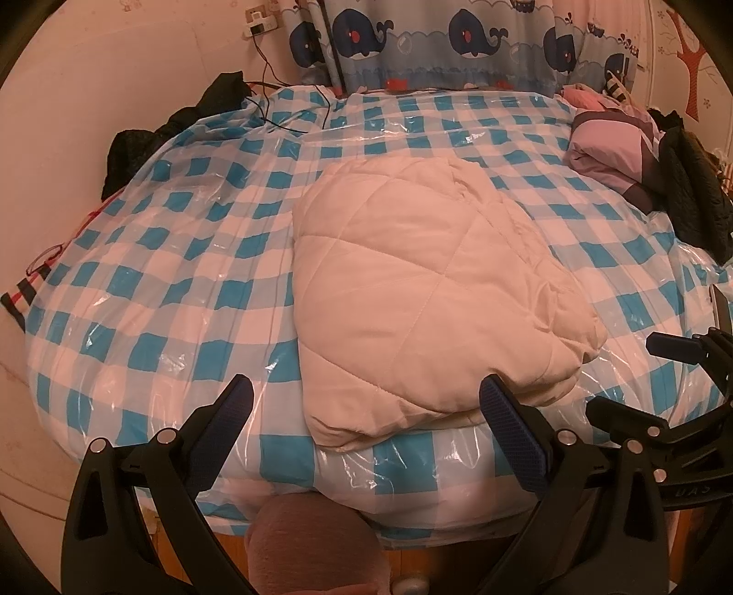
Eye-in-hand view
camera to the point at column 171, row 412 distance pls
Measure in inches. Roughly 10.2 in.
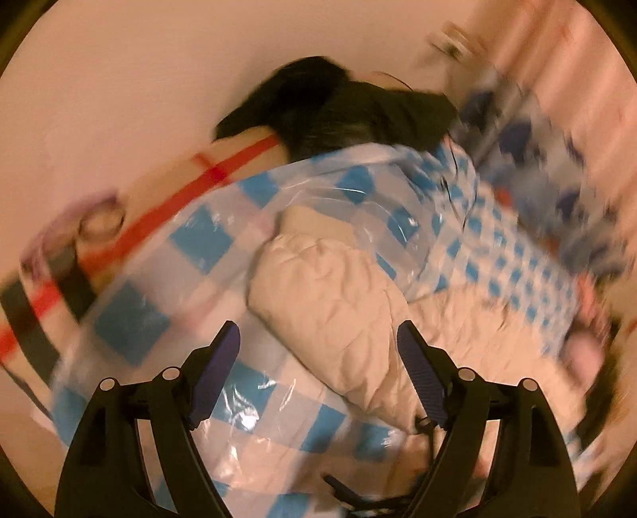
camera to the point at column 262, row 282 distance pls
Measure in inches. Roughly 8.7 in.
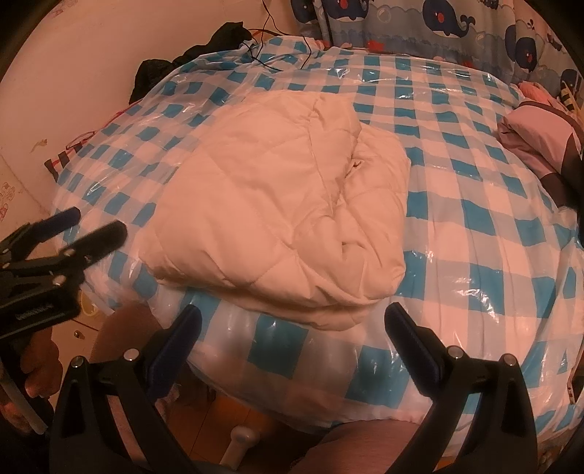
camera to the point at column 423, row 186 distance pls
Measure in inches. Roughly 11.2 in.
